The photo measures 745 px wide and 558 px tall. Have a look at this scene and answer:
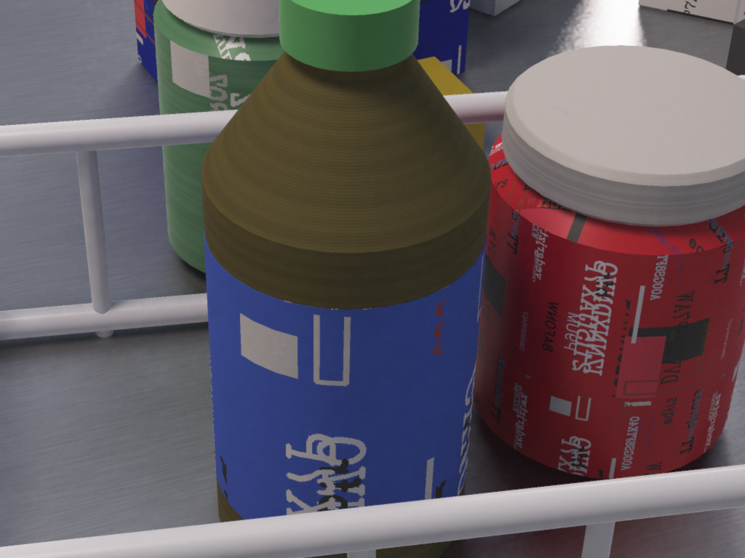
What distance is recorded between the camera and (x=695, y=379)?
15.54 inches

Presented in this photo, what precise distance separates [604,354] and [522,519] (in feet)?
0.29

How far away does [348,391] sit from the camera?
0.34 meters

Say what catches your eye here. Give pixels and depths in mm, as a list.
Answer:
- jar (615, 261): 368 mm

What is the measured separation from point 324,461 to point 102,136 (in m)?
0.12

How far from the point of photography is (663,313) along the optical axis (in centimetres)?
37.6

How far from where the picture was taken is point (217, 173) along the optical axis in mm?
335

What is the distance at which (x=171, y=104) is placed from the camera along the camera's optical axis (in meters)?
0.45

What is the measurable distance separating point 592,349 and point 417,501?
96mm

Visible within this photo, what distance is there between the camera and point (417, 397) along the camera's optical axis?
350 millimetres

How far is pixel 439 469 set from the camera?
37.2cm

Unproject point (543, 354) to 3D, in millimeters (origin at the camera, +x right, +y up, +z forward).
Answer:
(45, -20, 393)

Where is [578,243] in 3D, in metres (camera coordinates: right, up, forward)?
(0.050, 0.009, 0.368)

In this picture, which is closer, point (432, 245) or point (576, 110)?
point (432, 245)

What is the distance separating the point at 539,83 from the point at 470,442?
0.346 ft

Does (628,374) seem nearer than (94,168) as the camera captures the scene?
Yes

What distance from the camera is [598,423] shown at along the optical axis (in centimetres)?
39.9

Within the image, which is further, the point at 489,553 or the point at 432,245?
the point at 489,553
